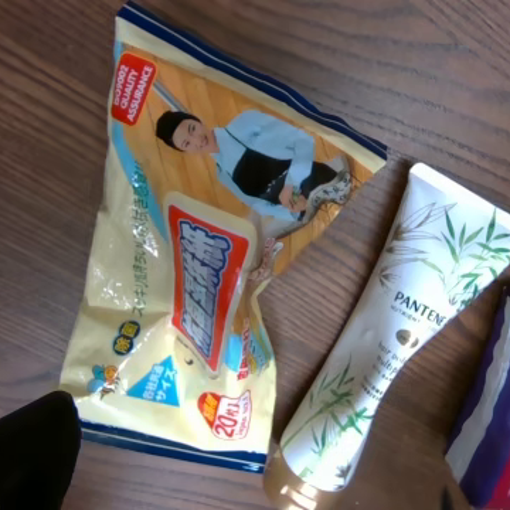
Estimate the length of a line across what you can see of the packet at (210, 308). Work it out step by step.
Physical size ≈ 21.7 cm
Endpoints: (183, 457), (254, 71)
Apparent size = sqrt((254 - 183)^2 + (457 - 71)^2) = 392 px
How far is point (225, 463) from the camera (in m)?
0.279
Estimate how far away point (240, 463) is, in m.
0.282
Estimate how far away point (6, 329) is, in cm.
26.6
